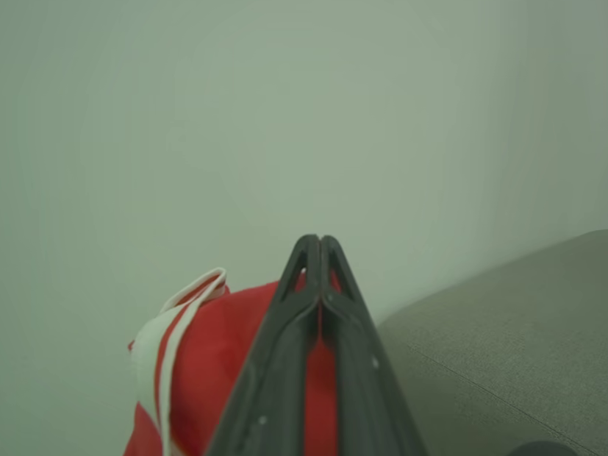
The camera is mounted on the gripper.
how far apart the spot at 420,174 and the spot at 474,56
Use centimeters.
27.2

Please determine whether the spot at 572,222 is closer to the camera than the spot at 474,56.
Nope.

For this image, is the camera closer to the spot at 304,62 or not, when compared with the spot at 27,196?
Nope.

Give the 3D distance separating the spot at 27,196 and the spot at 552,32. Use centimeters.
109.6

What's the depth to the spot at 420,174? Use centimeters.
71.4

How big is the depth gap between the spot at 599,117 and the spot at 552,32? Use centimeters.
18.9

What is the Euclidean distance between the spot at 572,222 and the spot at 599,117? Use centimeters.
32.1

